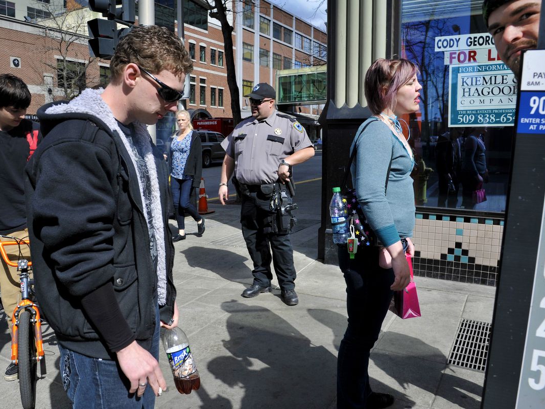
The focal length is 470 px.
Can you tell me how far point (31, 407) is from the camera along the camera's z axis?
9.37 ft

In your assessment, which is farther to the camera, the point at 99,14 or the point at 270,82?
the point at 270,82

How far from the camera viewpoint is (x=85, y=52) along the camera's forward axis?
119 ft

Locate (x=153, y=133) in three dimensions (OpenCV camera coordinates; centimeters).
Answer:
(-165, -99, 652)

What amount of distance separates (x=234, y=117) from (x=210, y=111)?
116 ft

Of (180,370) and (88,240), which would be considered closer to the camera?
(88,240)

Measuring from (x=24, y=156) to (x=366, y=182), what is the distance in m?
2.59

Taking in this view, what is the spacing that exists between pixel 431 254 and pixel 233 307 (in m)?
2.26

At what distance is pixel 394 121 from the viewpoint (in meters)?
2.39

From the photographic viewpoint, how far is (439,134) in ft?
17.2

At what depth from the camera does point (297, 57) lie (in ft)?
212

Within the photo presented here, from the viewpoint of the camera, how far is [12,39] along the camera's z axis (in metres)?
33.2

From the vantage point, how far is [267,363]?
3.46m

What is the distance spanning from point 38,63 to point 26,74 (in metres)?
1.17

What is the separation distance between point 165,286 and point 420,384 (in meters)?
2.05

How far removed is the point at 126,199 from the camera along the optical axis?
1.54 m

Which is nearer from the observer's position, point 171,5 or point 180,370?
point 180,370

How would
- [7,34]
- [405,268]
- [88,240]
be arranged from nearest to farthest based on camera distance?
[88,240], [405,268], [7,34]

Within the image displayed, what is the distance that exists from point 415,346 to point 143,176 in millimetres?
2753

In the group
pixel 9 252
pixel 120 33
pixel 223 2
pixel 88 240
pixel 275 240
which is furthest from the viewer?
pixel 223 2

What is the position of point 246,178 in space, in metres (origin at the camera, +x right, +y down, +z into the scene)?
(-0.25, -0.26, 4.68)

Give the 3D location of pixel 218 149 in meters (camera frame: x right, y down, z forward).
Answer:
(-2.88, -2.97, 25.16)

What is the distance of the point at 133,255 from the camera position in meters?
1.58
